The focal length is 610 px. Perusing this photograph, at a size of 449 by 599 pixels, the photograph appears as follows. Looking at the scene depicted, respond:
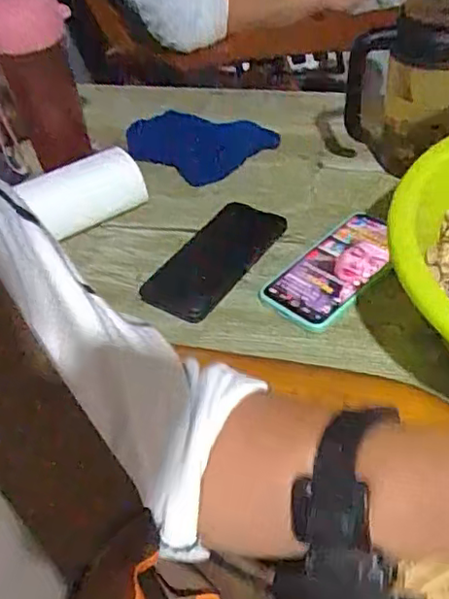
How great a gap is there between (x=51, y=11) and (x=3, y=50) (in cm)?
6.6

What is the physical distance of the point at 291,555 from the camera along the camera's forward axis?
0.32 meters

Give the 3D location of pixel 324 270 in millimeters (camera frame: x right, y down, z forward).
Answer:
(95, -27, 582)

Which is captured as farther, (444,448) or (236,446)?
(236,446)

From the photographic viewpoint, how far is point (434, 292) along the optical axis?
41.3 centimetres

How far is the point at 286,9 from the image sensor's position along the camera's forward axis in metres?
0.88

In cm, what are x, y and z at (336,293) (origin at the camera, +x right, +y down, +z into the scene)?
(10.2, -0.5, 55.8)

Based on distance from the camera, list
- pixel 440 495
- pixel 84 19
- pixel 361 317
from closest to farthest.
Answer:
pixel 440 495
pixel 361 317
pixel 84 19

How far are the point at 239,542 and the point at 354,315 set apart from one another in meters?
0.27

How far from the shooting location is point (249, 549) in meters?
0.33

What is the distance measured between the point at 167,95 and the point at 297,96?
19.8cm

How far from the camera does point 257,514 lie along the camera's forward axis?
0.33 meters

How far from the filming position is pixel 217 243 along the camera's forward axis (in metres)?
0.65

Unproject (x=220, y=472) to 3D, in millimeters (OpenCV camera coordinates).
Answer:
(-2, 95, 333)

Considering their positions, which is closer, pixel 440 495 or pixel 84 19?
pixel 440 495

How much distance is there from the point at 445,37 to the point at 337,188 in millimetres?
175

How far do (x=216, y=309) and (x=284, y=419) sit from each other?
256 millimetres

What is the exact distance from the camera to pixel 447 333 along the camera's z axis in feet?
1.32

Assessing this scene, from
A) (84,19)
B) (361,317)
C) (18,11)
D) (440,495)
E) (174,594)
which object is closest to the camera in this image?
(440,495)

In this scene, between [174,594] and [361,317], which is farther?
[361,317]

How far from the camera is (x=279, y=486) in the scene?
32.5cm

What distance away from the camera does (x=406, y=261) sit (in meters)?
0.44

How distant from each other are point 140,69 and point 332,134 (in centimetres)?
36.8
